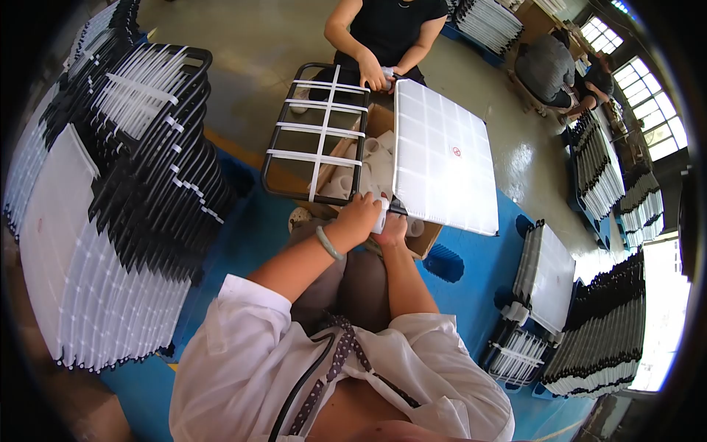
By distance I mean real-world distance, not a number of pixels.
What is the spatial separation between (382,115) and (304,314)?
2.210ft

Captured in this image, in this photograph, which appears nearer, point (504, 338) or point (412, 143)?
point (412, 143)

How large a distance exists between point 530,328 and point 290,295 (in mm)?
1335

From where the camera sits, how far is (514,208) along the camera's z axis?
99.9 cm

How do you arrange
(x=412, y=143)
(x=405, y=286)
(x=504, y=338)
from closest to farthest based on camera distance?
1. (x=405, y=286)
2. (x=412, y=143)
3. (x=504, y=338)

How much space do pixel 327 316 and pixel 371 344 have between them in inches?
5.97

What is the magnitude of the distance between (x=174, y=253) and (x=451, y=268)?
1.053m

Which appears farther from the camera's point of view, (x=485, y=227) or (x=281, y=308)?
(x=485, y=227)

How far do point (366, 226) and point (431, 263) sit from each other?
0.661 meters

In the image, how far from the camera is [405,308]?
42.4 centimetres

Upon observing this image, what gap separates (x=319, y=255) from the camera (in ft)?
1.246

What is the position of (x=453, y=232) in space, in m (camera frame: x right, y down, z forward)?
(0.448, 0.034, 0.912)

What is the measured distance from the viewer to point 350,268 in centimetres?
48.2

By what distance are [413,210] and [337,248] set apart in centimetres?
28.5

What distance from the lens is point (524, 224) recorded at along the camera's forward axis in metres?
0.981

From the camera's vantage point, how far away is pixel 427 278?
845mm

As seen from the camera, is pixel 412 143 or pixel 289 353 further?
pixel 412 143

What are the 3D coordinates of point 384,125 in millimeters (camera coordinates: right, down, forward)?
(124, -358, 756)

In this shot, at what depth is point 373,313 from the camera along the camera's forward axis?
446 mm

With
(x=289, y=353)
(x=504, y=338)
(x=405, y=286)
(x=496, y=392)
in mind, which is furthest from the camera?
(x=504, y=338)

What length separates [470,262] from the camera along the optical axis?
901 millimetres

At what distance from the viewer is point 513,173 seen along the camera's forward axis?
4.046 feet

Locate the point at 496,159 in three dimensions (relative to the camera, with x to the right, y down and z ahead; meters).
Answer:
(0.947, -0.422, 1.206)
